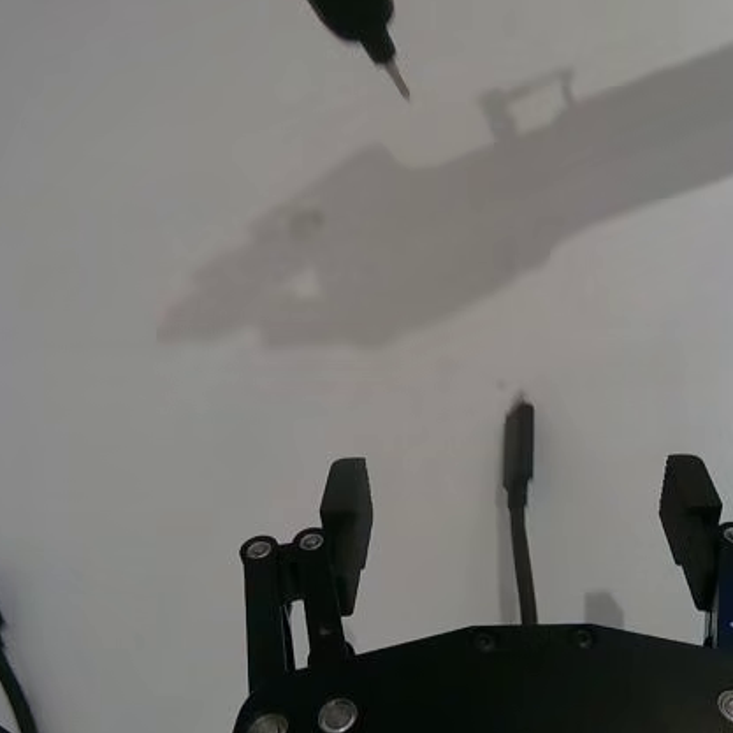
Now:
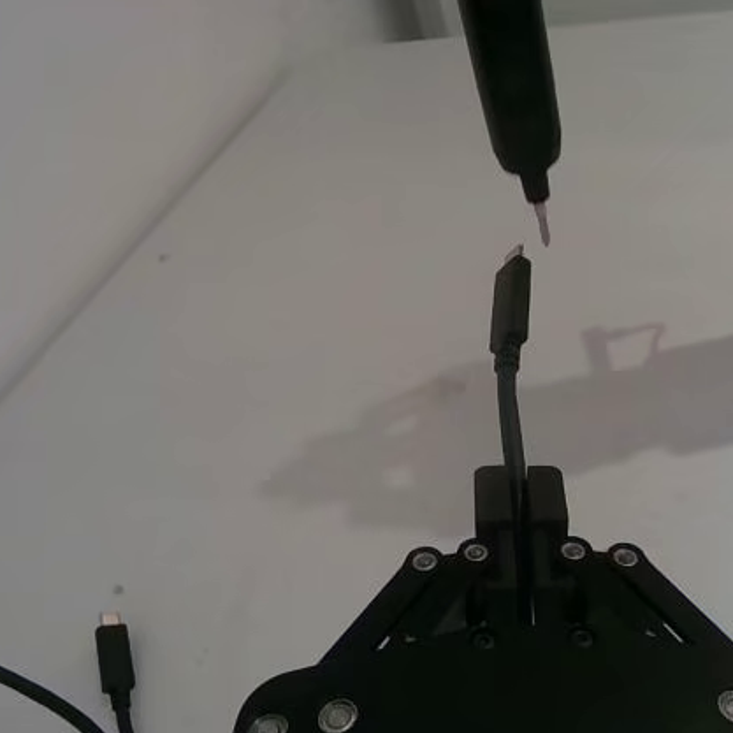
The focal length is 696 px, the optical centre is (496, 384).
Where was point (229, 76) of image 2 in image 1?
out of view
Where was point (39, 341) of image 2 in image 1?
out of view
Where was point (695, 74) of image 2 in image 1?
out of view
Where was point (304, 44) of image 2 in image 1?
out of view
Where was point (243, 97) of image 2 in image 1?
out of view
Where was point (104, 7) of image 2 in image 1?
out of view
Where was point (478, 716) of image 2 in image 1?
on the gripper
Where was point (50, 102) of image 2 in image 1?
out of view
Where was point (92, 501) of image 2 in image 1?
out of view
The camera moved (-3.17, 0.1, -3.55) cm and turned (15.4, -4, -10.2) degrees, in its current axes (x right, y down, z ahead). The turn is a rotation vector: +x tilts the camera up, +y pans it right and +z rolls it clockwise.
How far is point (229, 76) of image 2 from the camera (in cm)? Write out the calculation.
In image 1: out of view, so can't triangulate
Estimated depth ≈ 59.2 cm
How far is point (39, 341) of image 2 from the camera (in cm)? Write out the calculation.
In image 1: out of view, so can't triangulate
Estimated depth ≈ 42.5 cm
